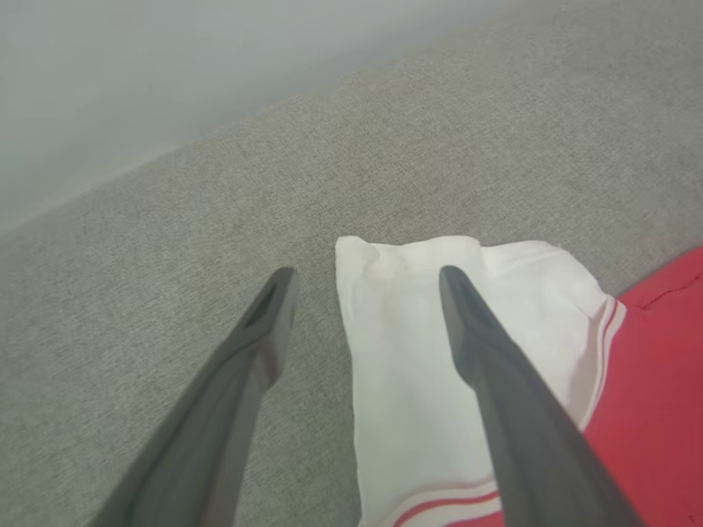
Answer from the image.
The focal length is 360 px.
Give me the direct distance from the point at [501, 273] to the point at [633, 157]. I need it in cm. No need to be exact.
Looks like 14 cm.
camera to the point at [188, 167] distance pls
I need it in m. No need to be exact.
Looks like 0.24 m.
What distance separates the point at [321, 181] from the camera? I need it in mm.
Roughly 225 mm from the viewpoint.
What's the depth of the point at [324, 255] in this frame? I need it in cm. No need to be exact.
That's 20 cm.
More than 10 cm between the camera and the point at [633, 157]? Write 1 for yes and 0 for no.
1
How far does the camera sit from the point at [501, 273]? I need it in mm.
The depth is 179 mm.
